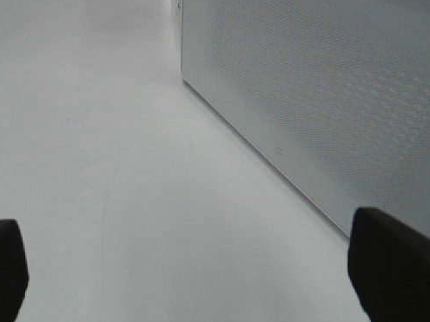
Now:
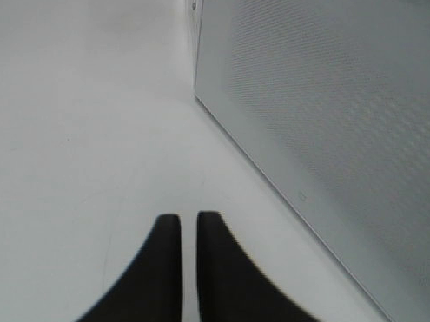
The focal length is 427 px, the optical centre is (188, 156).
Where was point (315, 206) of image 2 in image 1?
[291, 158]
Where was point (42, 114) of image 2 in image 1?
[43, 100]
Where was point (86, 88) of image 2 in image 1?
[82, 78]
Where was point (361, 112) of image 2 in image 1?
[317, 54]
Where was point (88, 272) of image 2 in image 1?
[87, 227]
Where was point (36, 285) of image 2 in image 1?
[40, 238]
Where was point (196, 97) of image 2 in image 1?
[183, 80]
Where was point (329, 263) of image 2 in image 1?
[307, 212]
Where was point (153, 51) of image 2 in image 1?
[143, 46]
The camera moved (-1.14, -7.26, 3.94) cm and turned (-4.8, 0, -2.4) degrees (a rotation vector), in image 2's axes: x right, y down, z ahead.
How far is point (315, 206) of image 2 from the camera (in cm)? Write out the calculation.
Same point in image 1: (291, 158)
Lens distortion: small
Without the rotation = (291, 158) rotated by (4.8, 0, 2.4) degrees = (292, 126)
Parallax in y = 126 - 206 = -80 px
Pixels from centre = 126 - 156 = -30 px
Depth = (focal length · move down - pixels from centre · move ahead) / parallax = (427 · (-7.26) - (-30) · 3.94) / (-80) = (-3100.02 - (-118.2)) / (-80) = -2981.82 / (-80) = 37.3 cm
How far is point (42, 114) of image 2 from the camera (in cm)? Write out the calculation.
Same point in image 1: (43, 100)
Lens distortion: small
Without the rotation = (43, 100) rotated by (4.8, 0, 2.4) degrees = (44, 57)
Parallax in y = 57 - 114 = -57 px
Pixels from centre = 57 - 156 = -99 px
Depth = (focal length · move down - pixels from centre · move ahead) / parallax = (427 · (-7.26) - (-99) · 3.94) / (-57) = (-3100.02 - (-390.06)) / (-57) = -2709.96 / (-57) = 47.5 cm
